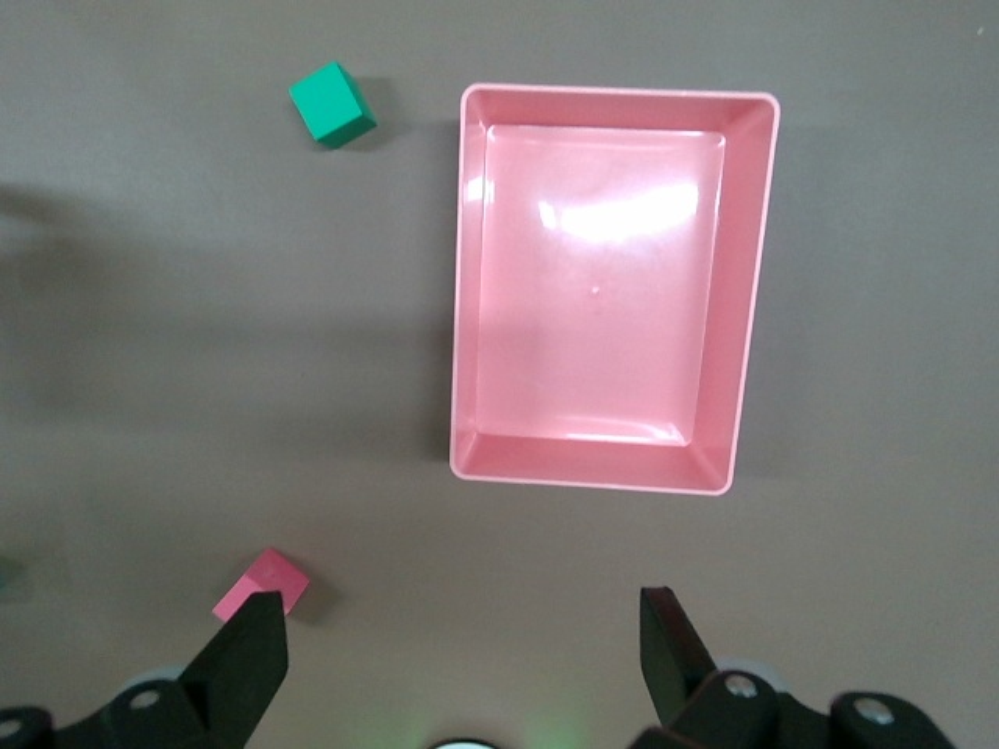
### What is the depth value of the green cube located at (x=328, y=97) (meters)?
0.512 meters.

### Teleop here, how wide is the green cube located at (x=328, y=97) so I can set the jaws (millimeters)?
54 millimeters.

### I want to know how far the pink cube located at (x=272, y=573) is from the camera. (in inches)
25.3 inches.

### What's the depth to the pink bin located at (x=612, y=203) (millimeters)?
560 millimeters.

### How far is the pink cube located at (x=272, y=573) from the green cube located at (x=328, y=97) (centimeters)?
47.7 centimeters.

